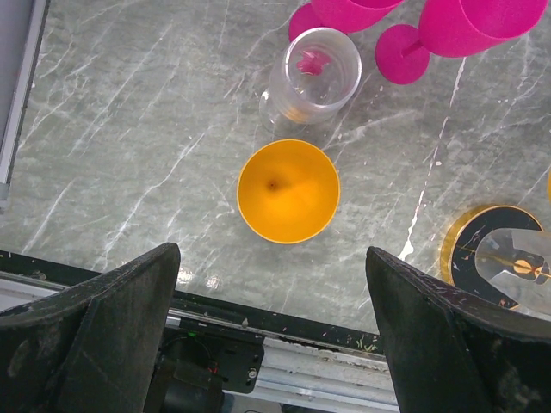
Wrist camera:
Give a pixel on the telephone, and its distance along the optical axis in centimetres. telephone not found
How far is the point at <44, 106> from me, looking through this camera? 38.7 cm
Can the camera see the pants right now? no
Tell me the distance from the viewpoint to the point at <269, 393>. 46.3 cm
